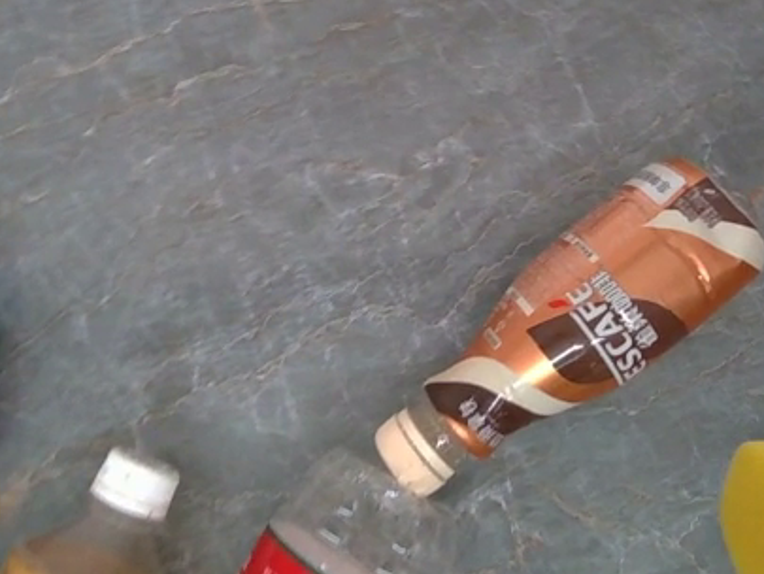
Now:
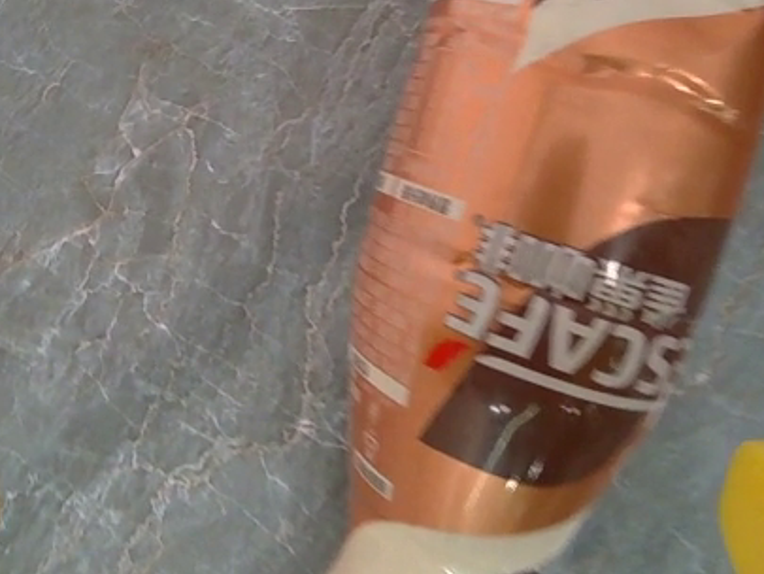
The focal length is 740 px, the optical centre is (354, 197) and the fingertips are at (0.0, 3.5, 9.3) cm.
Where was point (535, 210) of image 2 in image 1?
[623, 275]
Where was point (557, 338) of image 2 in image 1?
[602, 322]
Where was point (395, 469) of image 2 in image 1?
[507, 338]
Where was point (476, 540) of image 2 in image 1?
[526, 385]
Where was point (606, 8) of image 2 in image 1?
[689, 225]
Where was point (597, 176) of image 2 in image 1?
[651, 278]
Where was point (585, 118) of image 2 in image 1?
[660, 257]
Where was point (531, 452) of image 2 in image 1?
[569, 360]
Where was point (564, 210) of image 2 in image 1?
[633, 282]
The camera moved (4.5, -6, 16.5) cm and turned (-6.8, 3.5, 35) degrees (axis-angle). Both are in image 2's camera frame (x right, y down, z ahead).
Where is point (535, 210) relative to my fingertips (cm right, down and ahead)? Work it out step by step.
Match in image 1: (623, 275)
Lens distortion: small
Without the rotation = (623, 275) rotated by (6.8, -3.5, -35) degrees = (547, 39)
Disparity in y = 39 − 210 = -171 px
Pixels from centre = 39 − 197 = -158 px
Depth = (focal length × move down − pixels from centre × move ahead) ÷ disparity = (740 × (-6) − (-158) × 16.5) ÷ (-171) = (-4440 − (-2607)) ÷ (-171) = -1833 ÷ (-171) = 10.7 cm
Right of the camera = (x − centre x) × depth ÷ focal length = (535 − 354) × 10.7 ÷ 740 = 2.6 cm
Down from the camera = (y − centre y) × depth ÷ focal length = (210 − 197) × 10.7 ÷ 740 = 0.2 cm
Offset = (right, down, depth) − fingertips = (2.6, 0.2, 10.7) − (0.0, 3.5, 9.3) = (2.6, -3.3, 1.4) cm
Would the fingertips close on that exact spot? no
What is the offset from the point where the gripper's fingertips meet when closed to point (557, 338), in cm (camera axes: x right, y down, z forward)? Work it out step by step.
Match in image 1: (602, 322)
Lens distortion: small
Without the rotation = (602, 322) rotated by (6.8, -3.5, -35) degrees = (555, 89)
Disparity in y = 89 − 338 = -249 px
Pixels from centre = 89 − 197 = -108 px
Depth = (focal length × move down − pixels from centre × move ahead) ÷ disparity = (740 × (-6) − (-108) × 16.5) ÷ (-249) = (-4440 − (-1782)) ÷ (-249) = -2658 ÷ (-249) = 10.7 cm
Right of the camera = (x − centre x) × depth ÷ focal length = (557 − 354) × 10.7 ÷ 740 = 2.9 cm
Down from the camera = (y − centre y) × depth ÷ focal length = (338 − 197) × 10.7 ÷ 740 = 2.0 cm
Offset = (right, down, depth) − fingertips = (2.9, 2.0, 10.7) − (0.0, 3.5, 9.3) = (2.9, -1.5, 1.4) cm
Would the fingertips close on that exact spot? no
